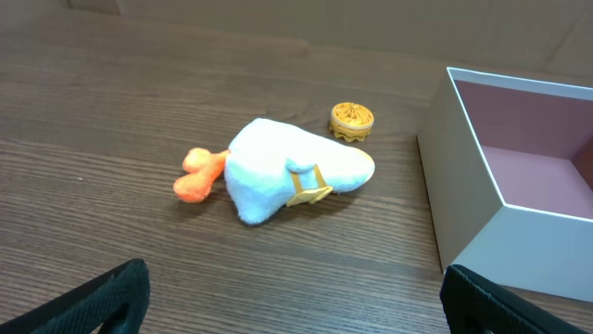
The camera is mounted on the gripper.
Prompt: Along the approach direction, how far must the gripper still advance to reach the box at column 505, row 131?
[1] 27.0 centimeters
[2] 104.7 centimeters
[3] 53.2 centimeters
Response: [1] 27.0 centimeters

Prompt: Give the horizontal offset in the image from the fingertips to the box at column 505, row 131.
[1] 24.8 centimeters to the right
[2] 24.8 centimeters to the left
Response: [1] 24.8 centimeters to the right

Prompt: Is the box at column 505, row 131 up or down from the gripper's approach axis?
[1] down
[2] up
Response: [1] down

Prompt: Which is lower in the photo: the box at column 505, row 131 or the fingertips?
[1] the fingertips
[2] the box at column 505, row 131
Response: [1] the fingertips

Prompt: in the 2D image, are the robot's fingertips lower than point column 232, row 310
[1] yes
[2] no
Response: [2] no

